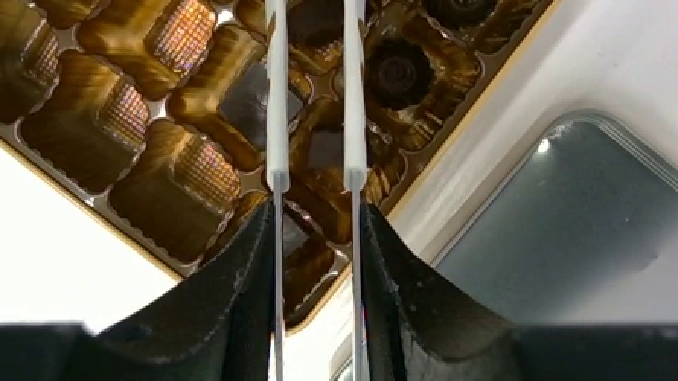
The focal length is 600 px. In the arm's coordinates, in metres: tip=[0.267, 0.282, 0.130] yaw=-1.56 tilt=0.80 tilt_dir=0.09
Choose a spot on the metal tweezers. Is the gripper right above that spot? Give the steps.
Metal tweezers: pixel (355, 104)
Spot straight below the gripper: (336, 175)
Offset right in the picture ≈ 0.009 m
Offset up in the picture ≈ 0.028 m
Picture right, in the arm's axes = (cos(yaw), sin(yaw)) = (cos(-1.56), sin(-1.56)) = (0.011, -1.000)
Picture up, in the arm's axes = (-sin(yaw), cos(yaw)) = (1.000, 0.011)
Move = offset right × picture right + offset up × picture up = 0.009 × (0.011, -1.000) + 0.028 × (1.000, 0.011) = (0.028, -0.009) m
New position = tip + move = (0.267, 0.282) + (0.028, -0.009) = (0.295, 0.273) m
Length of the move = √(0.028² + (-0.009)²) = 0.029 m
Lined up (within 0.02 m)? 0.029 ≥ 0.02, so no
